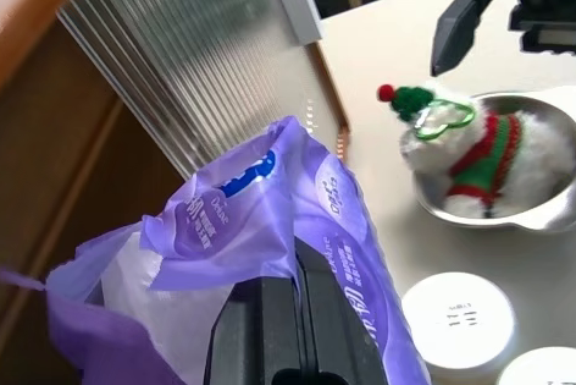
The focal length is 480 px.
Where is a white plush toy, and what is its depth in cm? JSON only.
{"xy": [504, 160], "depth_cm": 37.2}
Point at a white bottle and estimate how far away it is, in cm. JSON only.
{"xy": [461, 319], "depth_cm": 25.0}
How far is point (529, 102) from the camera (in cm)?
39.0
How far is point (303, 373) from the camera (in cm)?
7.1
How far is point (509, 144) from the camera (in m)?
0.373
